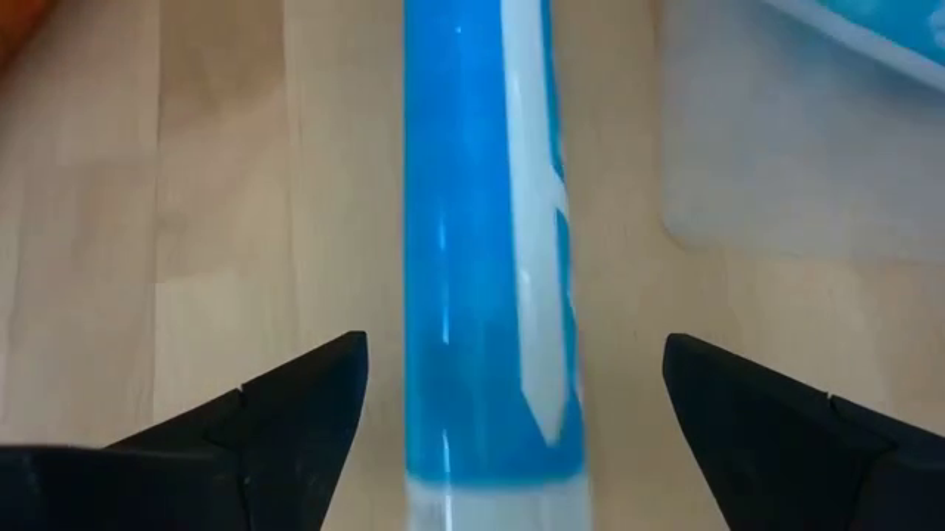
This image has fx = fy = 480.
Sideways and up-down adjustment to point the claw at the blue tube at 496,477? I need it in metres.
Left: 0.01 m, down: 0.02 m
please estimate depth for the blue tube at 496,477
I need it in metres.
Around 0.10 m
